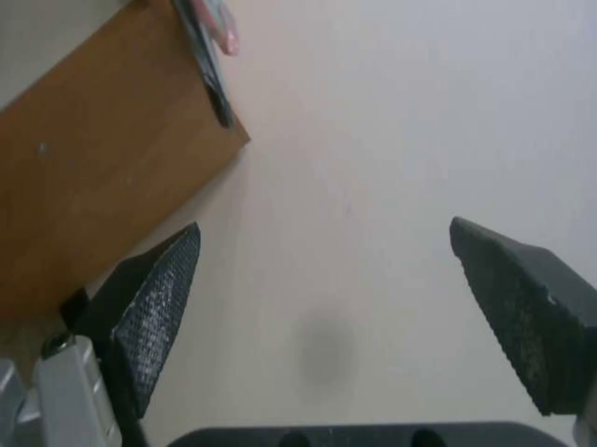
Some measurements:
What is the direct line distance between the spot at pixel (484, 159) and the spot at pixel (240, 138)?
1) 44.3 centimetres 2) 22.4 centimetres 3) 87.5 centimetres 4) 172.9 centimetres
1

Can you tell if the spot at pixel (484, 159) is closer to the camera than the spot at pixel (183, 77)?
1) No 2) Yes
1

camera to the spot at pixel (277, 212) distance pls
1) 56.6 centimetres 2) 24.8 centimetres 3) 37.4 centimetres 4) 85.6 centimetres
1

